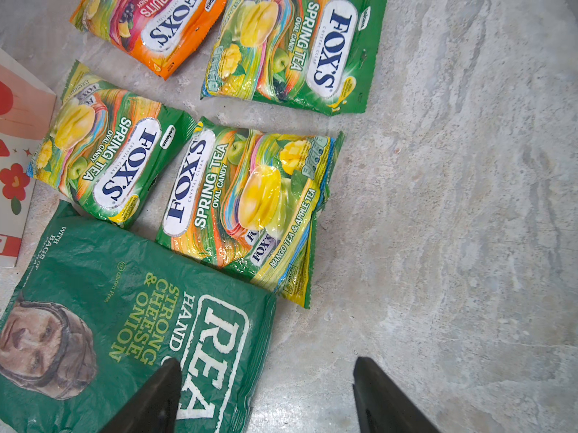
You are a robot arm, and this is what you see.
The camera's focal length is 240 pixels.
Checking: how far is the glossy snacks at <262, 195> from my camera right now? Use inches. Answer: That's 8.2in.
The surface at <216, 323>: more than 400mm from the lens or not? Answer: no
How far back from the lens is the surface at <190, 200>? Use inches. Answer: Approximately 8.4in.
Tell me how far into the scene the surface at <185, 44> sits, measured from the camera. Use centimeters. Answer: Roughly 27.8cm from the viewpoint.
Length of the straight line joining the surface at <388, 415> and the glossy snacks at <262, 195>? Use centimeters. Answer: I'd say 16.5cm.
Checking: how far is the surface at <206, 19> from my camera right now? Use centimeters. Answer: It's about 28.6cm away.
